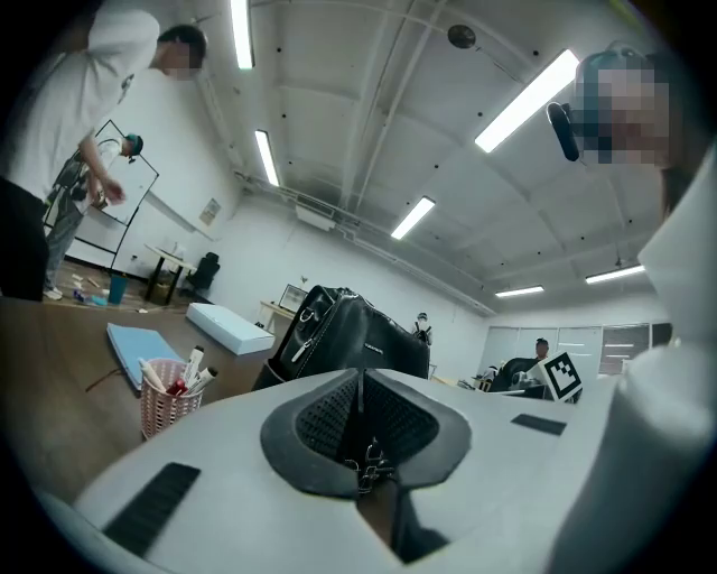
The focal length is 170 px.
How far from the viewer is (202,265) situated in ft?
10.689

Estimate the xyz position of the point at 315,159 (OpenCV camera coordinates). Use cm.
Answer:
(-89.8, -255.1, 288.7)

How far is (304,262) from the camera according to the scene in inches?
165.29

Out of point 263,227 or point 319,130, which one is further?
point 263,227

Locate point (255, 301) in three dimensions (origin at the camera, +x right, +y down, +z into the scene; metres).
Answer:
(-2.571, 0.367, 3.797)

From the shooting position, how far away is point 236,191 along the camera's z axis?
3632mm

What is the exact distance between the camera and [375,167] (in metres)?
2.833

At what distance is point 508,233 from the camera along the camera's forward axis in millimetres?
2859

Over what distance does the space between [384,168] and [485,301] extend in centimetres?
511.5

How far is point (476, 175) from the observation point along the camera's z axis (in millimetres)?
2143

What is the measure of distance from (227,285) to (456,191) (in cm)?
549.7

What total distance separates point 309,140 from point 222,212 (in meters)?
2.956

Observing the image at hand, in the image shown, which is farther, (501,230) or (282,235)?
(282,235)

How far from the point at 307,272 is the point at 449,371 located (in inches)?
195.10

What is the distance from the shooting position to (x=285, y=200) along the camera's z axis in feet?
13.821

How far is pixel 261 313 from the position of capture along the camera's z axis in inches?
145.72

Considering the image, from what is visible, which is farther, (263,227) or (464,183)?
(263,227)

